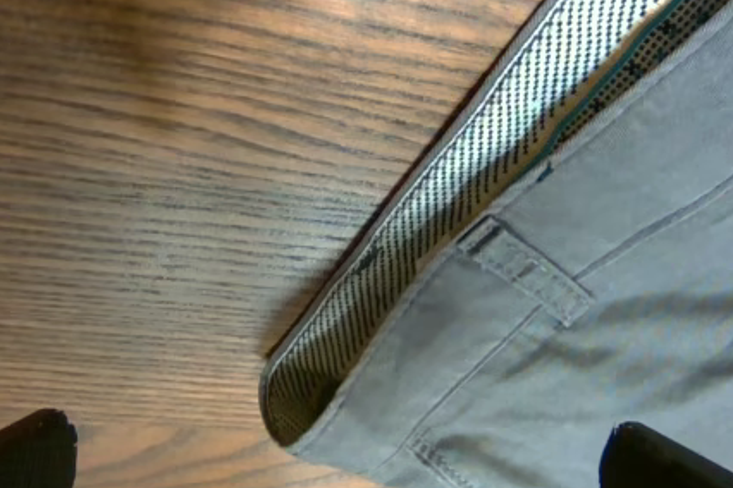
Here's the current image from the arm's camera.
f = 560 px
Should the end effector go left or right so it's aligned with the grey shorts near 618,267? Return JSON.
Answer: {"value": "right"}
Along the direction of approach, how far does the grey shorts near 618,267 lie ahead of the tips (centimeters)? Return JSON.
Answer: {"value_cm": 5.4}
